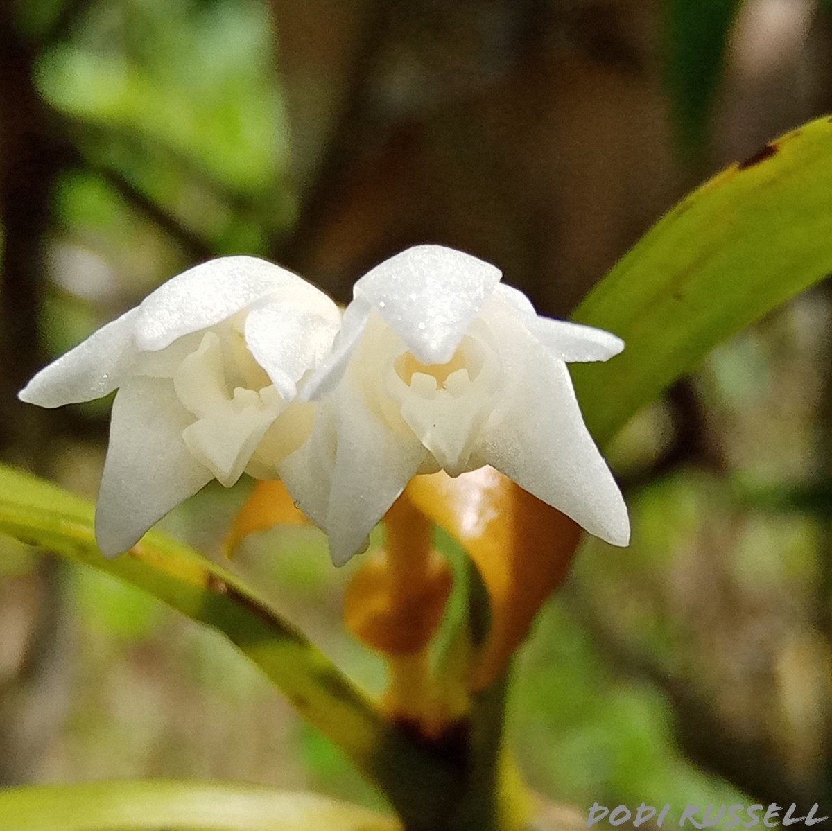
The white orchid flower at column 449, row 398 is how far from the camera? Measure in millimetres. It's 54mm away.
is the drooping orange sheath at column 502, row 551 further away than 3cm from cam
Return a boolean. true
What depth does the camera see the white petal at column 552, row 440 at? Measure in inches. About 2.2in.
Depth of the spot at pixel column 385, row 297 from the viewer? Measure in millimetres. The depth is 52mm.
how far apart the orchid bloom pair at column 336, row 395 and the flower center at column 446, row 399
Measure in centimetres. About 0.5cm.
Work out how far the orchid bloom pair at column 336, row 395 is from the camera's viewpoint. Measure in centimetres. Looks like 5.4cm.
